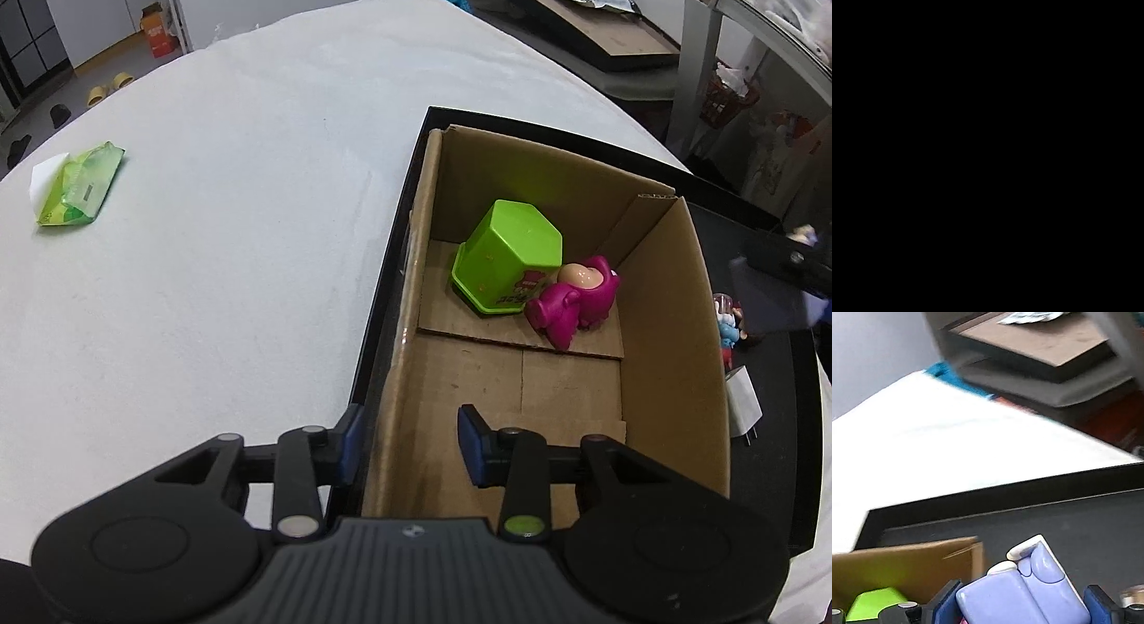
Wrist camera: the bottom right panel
depth at the lavender toy block near (1024,614) ... 11 cm.
which nearer the point at (958,400) vs the point at (1129,484) ... The point at (1129,484).
the point at (881,371) distance from viewpoint ... 157 cm.
nearest pick (the point at (1064,468), the point at (895,442)) ... The point at (1064,468).
